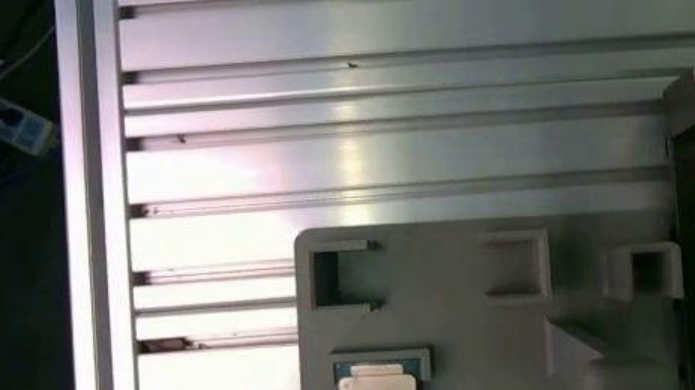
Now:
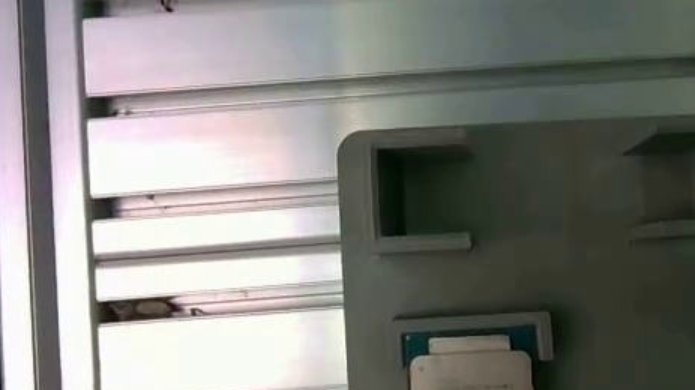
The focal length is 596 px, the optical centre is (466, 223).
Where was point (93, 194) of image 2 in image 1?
[134, 269]
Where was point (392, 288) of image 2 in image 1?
[330, 332]
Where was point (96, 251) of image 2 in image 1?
[136, 307]
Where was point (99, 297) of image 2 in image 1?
[138, 338]
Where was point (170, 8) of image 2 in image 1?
[184, 140]
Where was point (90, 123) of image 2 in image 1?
[132, 222]
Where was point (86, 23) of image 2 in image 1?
[128, 155]
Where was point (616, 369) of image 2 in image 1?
[477, 386]
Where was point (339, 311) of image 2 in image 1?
[295, 346]
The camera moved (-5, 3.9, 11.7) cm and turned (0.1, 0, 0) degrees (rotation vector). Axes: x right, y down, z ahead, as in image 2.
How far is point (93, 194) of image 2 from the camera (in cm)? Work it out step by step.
In image 1: (134, 269)
Lens distortion: small
Without the rotation = (134, 269) rotated by (-0.1, 0, 0) degrees = (134, 270)
Disparity in y = 270 - 194 = 76 px
Pixels from centre = 270 - 223 = 47 px
Depth = (focal length * move down - pixels from centre * move ahead) / disparity = (596 * 3.9 - 47 * 11.7) / 76 = (2324.4 - 549.9) / 76 = 1774.5 / 76 = 23.3 cm
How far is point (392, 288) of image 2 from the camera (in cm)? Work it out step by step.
In image 1: (330, 332)
Lens distortion: small
Without the rotation = (330, 332) rotated by (-0.1, 0, 0) degrees = (330, 333)
Disparity in x = 330 - 392 = -62 px
Pixels from centre = 330 - 466 = -136 px
Depth = (focal length * move right - pixels from centre * move ahead) / disparity = (596 * (-5) - (-136) * 11.7) / (-62) = (-2980 - (-1591.2)) / (-62) = -1388.8 / (-62) = 22.4 cm
